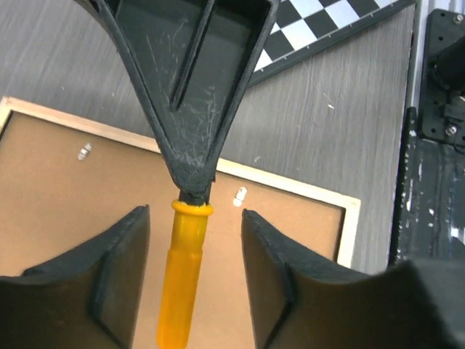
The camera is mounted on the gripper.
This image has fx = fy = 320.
What is the fingertip distance to the checkerboard at (316, 22)? In centimeters, please. A rough figure will do.
38 centimeters
